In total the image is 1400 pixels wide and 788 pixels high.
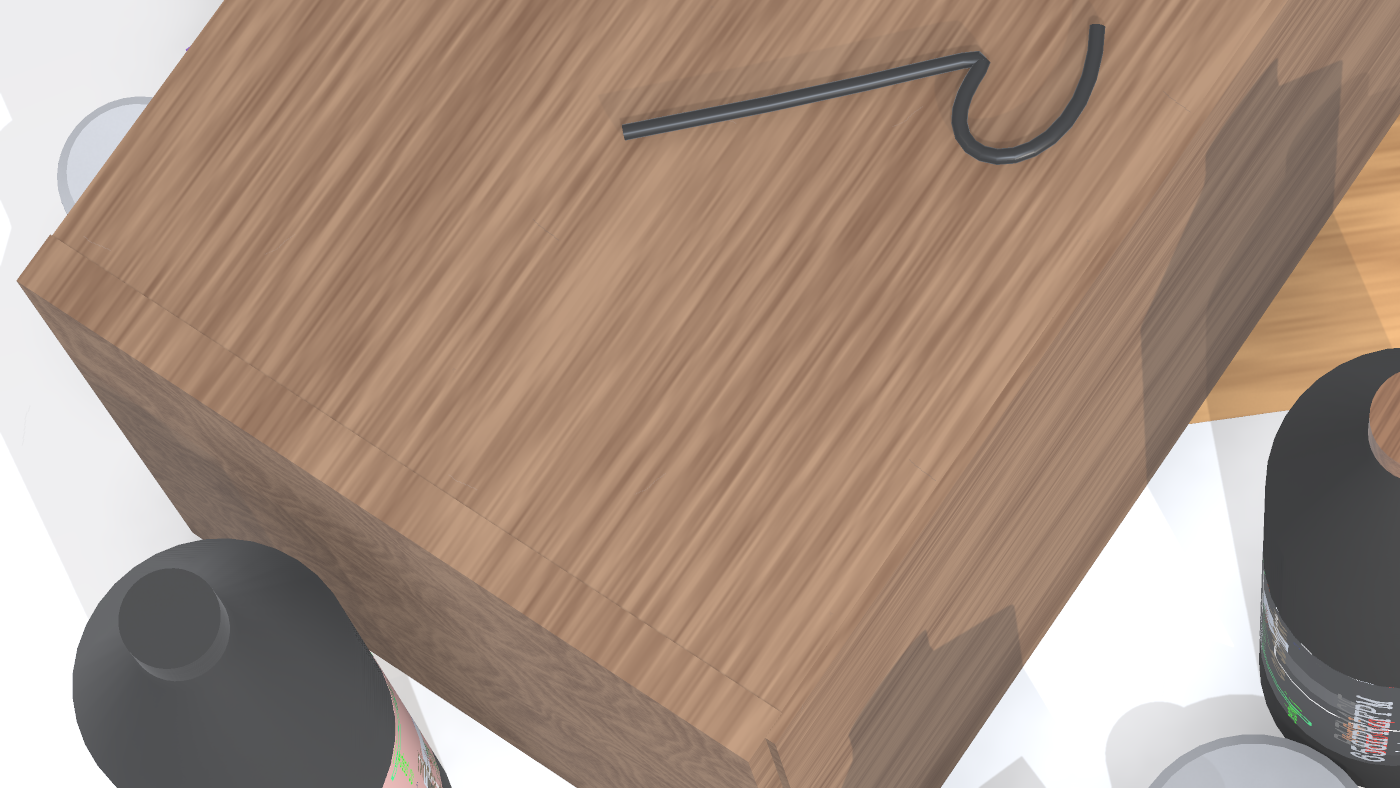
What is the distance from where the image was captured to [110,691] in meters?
1.671

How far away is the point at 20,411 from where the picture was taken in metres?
1.974

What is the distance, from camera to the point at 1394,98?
192.9cm

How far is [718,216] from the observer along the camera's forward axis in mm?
1654

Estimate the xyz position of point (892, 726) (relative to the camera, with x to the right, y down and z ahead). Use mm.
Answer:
(60, 104, 1760)

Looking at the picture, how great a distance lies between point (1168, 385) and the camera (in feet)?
6.082

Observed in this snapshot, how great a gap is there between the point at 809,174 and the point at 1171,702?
1.087ft

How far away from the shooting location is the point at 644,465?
5.364 feet

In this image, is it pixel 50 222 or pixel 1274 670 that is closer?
pixel 1274 670

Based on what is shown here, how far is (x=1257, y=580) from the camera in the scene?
1918 mm

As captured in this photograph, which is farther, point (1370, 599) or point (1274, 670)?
point (1274, 670)

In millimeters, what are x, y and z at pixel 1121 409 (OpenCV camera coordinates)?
(135, 5, 1801)

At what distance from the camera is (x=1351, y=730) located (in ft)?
5.963

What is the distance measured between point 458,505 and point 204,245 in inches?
4.41

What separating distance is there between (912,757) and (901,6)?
281 millimetres

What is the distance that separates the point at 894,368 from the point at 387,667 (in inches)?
14.06
